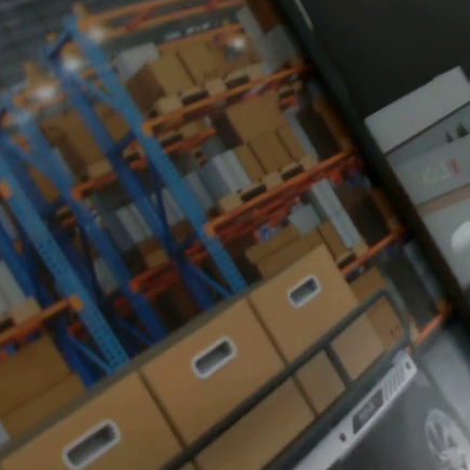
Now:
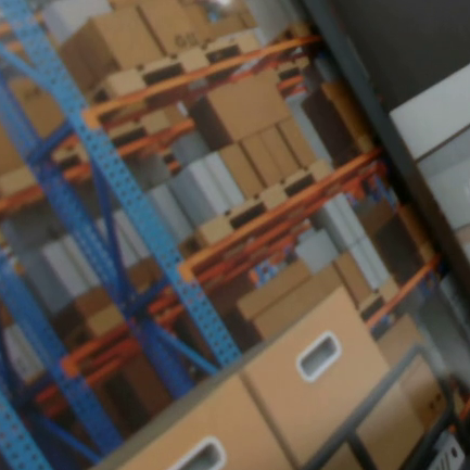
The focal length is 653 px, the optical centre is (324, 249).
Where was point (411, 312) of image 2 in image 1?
[378, 265]
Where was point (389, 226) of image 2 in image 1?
[362, 203]
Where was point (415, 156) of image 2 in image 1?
[383, 152]
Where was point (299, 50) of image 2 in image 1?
[295, 76]
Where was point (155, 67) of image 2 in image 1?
[189, 93]
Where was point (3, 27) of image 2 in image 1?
[90, 71]
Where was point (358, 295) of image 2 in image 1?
[336, 251]
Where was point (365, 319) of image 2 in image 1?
[340, 268]
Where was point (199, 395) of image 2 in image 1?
[218, 310]
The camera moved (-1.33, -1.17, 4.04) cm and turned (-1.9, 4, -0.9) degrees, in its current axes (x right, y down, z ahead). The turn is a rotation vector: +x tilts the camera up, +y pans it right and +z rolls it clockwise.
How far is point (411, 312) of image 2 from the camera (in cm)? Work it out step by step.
Same point in image 1: (378, 265)
Lens distortion: small
Corrected for the turn = (378, 265) rotated by (1.9, -4, 0.9) degrees = (332, 244)
Parallax in x = 332 − 411 = -79 px
Pixels from centre = 332 − 324 = 8 px
Depth = (focal length × move right − pixels from centre × move ahead) ÷ parallax = (653 × (-1.33) − 8 × 4.04) ÷ (-79) = (-868.49 − 32.32) ÷ (-79) = -900.81 ÷ (-79) = 11.4 cm
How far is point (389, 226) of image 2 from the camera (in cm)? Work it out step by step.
Same point in image 1: (362, 203)
Lens distortion: small
Corrected for the turn = (362, 203) rotated by (1.9, -4, 0.9) degrees = (317, 182)
Parallax in x = 317 − 389 = -72 px
Pixels from centre = 317 − 324 = -7 px
Depth = (focal length × move right − pixels from centre × move ahead) ÷ parallax = (653 × (-1.33) − (-7) × 4.04) ÷ (-72) = (-868.49 − (-28.28)) ÷ (-72) = -840.21 ÷ (-72) = 11.7 cm
